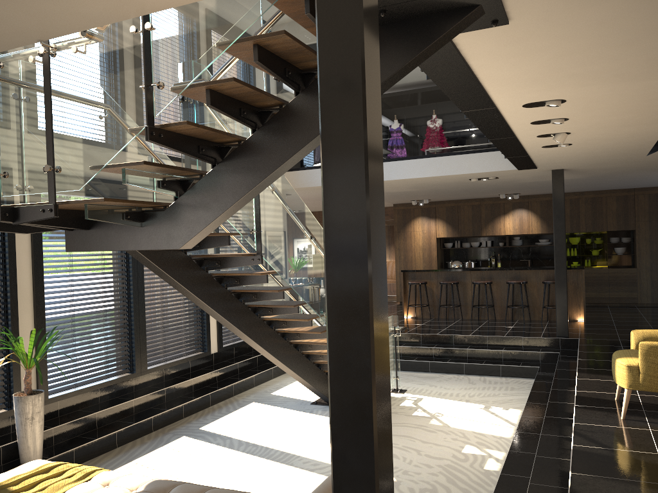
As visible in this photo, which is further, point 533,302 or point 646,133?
point 533,302

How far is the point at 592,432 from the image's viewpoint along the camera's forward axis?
4.56 m

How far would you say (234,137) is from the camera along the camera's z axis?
322 centimetres

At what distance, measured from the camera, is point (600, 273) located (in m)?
13.3

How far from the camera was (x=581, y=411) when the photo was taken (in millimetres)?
5138

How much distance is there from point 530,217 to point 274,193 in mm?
10284

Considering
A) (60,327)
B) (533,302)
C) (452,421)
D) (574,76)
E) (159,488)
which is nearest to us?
(159,488)

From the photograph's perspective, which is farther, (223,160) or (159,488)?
(223,160)

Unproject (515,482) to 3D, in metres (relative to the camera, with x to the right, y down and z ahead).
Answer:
(1.48, 1.81, 4.52)

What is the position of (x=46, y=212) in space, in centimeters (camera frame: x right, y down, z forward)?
(-157, -23, 317)

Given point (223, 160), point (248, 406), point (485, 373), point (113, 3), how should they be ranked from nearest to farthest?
point (113, 3) → point (223, 160) → point (248, 406) → point (485, 373)

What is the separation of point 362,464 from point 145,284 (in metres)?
6.05

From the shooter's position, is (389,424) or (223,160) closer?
(389,424)

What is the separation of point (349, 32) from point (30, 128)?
87.2 inches

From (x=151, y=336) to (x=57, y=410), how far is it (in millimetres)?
1667

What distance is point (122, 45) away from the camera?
298cm

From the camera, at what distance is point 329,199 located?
201cm

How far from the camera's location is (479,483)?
4.97 m

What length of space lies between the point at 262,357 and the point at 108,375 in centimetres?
308

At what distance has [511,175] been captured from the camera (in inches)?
385

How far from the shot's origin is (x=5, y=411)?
559 centimetres

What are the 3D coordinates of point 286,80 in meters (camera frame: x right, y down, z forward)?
(-0.22, -0.91, 2.98)

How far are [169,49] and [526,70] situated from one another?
235 cm
